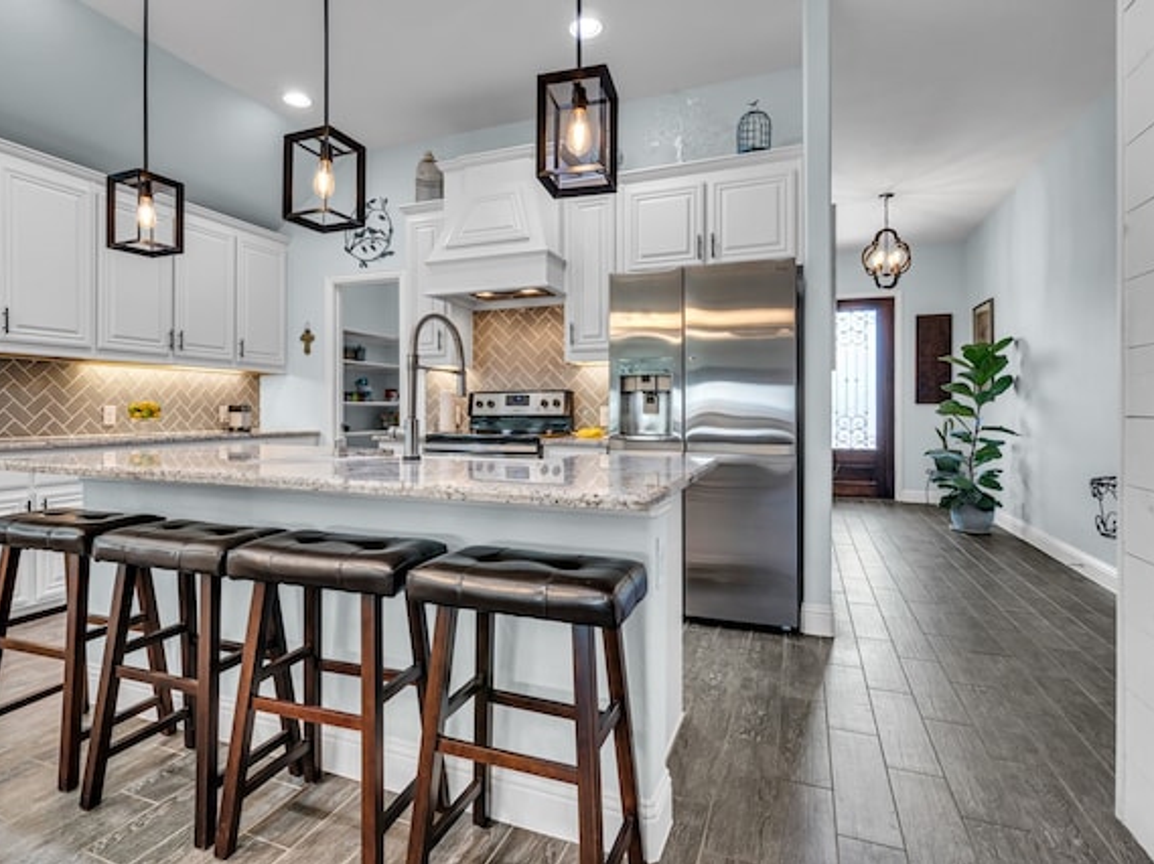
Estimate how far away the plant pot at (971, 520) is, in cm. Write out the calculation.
Edges: (949, 516), (993, 524)
True span ≈ 40.2 cm
Span in the image = sqrt((993 - 949)^2 + (524 - 516)^2) = 45 px
Focal length ≈ 660 px
Distance from the camera = focal length * true span / span in the image = 660 * 40.2 / 45 = 589.6 cm
